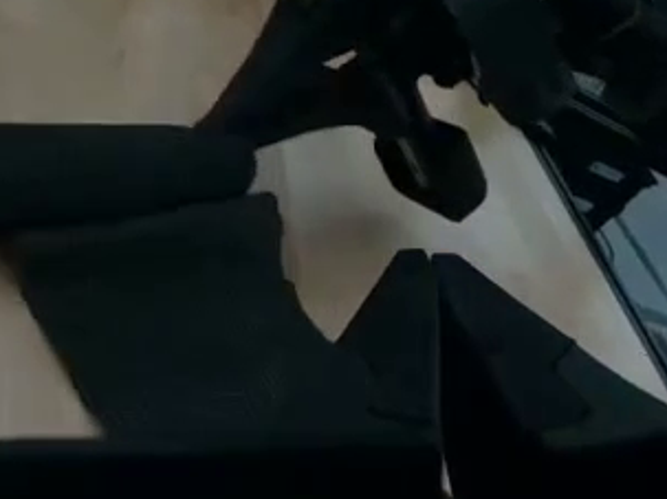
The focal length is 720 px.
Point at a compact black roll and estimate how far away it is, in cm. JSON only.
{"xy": [36, 174], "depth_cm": 23.1}
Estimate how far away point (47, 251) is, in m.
0.241
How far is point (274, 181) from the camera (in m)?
0.351
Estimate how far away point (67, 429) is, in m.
0.202
